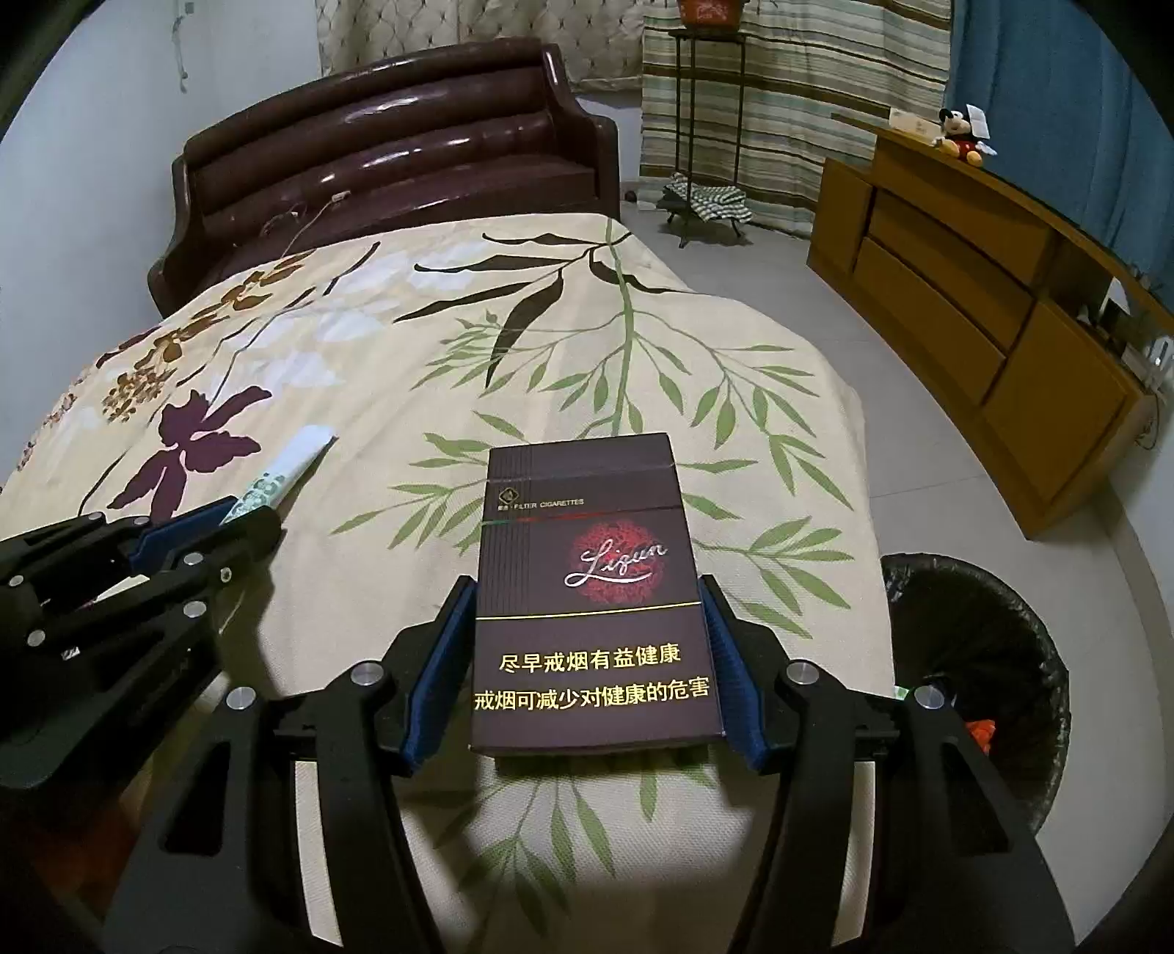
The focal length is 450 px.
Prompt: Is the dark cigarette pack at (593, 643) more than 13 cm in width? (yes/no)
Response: No

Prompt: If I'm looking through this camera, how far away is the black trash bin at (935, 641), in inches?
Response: The depth is 9.8 in.

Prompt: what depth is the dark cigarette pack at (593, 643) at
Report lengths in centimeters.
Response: Estimated at 9.5 cm.

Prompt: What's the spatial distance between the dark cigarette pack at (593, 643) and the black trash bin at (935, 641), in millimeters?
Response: The distance is about 317 mm.

